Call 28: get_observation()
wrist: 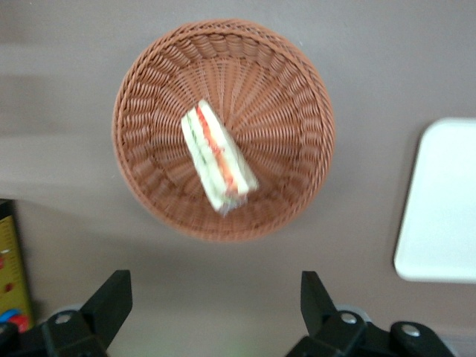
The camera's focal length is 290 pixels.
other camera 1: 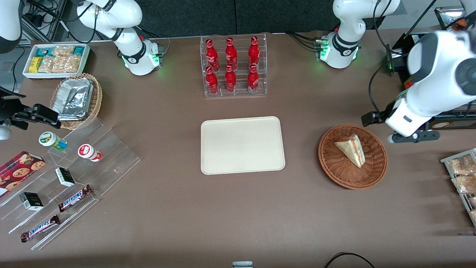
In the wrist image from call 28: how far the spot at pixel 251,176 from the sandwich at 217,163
Around 1.8 inches.
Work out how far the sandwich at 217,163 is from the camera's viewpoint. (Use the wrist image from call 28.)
It's 13.4 inches away.
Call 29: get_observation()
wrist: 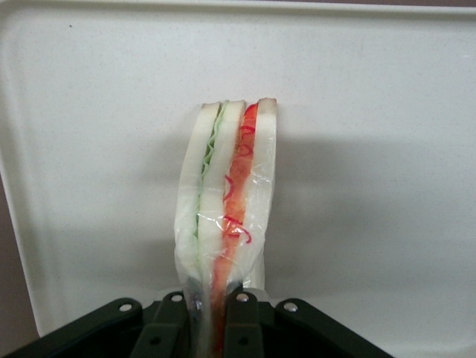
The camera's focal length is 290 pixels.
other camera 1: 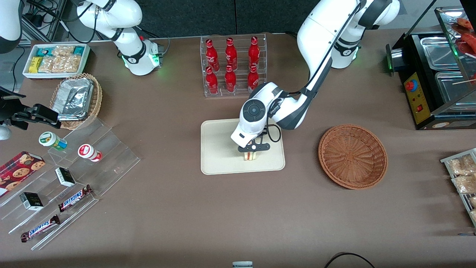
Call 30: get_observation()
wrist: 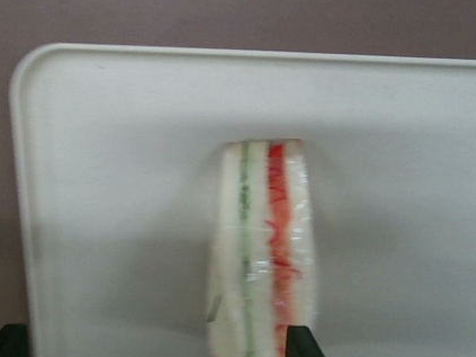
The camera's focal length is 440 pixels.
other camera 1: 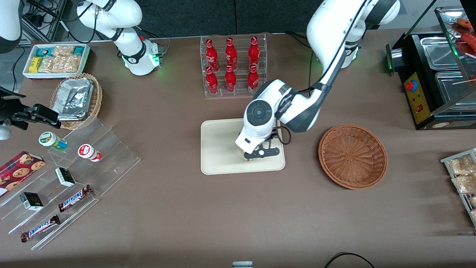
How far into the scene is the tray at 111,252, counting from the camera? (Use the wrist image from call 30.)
About 11.6 inches from the camera.
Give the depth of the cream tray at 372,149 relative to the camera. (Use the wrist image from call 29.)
Roughly 7.8 inches.
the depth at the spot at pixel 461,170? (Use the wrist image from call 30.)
The spot at pixel 461,170 sits about 11.3 inches away.
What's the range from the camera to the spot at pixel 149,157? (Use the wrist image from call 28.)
It's roughly 16.8 inches from the lens.
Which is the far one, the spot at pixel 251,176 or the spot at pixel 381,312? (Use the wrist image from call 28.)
Probably the spot at pixel 381,312.
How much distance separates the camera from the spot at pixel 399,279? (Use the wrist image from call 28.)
Roughly 19.8 inches.
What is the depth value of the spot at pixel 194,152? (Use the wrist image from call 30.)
Estimated at 10.9 inches.
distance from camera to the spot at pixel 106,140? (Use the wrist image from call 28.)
17.3 inches or so.
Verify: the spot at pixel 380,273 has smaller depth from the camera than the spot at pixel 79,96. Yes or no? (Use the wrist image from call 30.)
no
